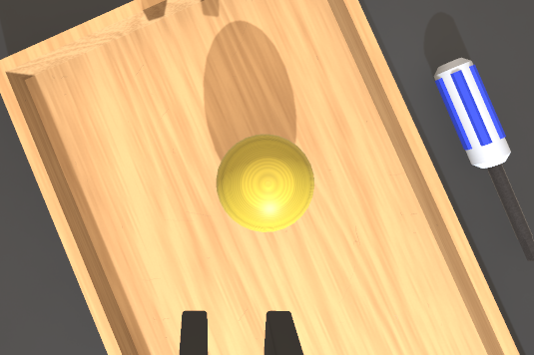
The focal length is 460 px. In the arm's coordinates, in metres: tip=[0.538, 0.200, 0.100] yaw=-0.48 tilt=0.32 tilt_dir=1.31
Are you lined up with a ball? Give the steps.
Ball: at (265, 182)
Where the gripper would land: (235, 277)
Error right in the picture: about 0.010 m
Error up in the picture: about 0.044 m
Picture right, in the arm's axes = (cos(yaw), sin(yaw)) = (cos(-0.48), sin(-0.48)) = (0.887, -0.462)
Picture up, in the arm's axes = (-sin(yaw), cos(yaw)) = (0.462, 0.887)
Move = error right * picture right + error up * picture up = 0.010 * (0.887, -0.462) + 0.044 * (0.462, 0.887) = (0.029, 0.034) m
New position = tip + move = (0.538, 0.200) + (0.029, 0.034) = (0.567, 0.234) m
Length of the move = sqrt(0.029^2 + 0.034^2) = 0.045 m
Lined up (within 0.02 m)? 0.045 >= 0.02, so no
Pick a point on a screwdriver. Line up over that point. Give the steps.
Screwdriver: at (482, 136)
Where the gripper would land: (235, 277)
Error right in the picture: about 0.102 m
Error up in the picture: about 0.063 m
Picture right, in the arm's axes = (cos(yaw), sin(yaw)) = (cos(-0.48), sin(-0.48)) = (0.887, -0.462)
Picture up, in the arm's axes = (-sin(yaw), cos(yaw)) = (0.462, 0.887)
Move = error right * picture right + error up * picture up = 0.102 * (0.887, -0.462) + 0.063 * (0.462, 0.887) = (0.120, 0.009) m
New position = tip + move = (0.538, 0.200) + (0.120, 0.009) = (0.658, 0.209) m
Length of the move = sqrt(0.120^2 + 0.009^2) = 0.120 m
Lined up before moving (within 0.02 m)? 0.120 >= 0.02, so no
